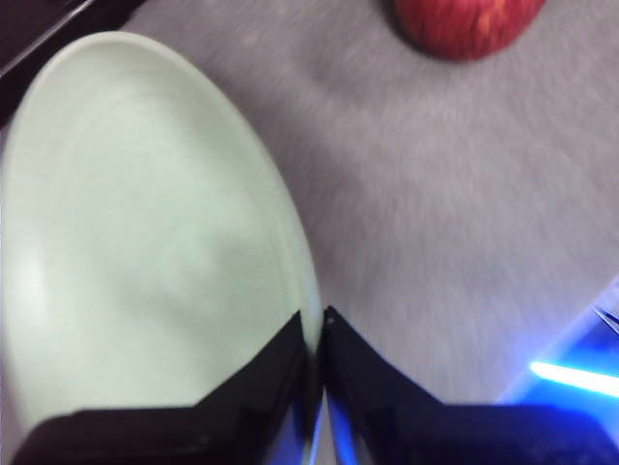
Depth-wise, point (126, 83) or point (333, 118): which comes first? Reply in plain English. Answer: point (126, 83)
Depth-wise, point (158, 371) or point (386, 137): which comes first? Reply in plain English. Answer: point (158, 371)
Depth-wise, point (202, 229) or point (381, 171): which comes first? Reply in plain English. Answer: point (202, 229)
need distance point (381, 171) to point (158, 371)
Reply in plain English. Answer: That's roughly 0.141 metres.
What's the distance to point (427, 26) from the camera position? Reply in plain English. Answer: Looks like 0.196 metres.
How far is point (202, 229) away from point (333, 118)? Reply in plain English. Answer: Best guess: 0.099 metres.
